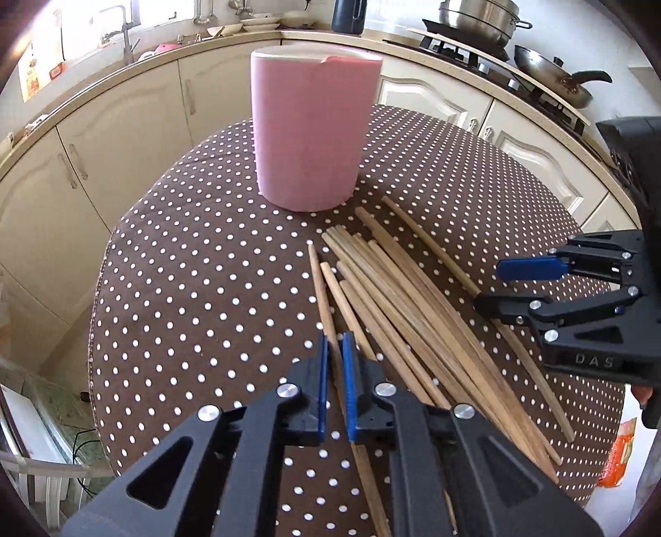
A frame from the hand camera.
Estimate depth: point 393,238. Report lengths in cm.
17.0 cm

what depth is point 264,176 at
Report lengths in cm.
16.3 cm

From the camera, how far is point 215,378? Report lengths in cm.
11.0 cm

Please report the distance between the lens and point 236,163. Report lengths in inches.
8.0 in

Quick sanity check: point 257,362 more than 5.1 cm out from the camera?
Yep

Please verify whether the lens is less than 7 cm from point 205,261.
Nope

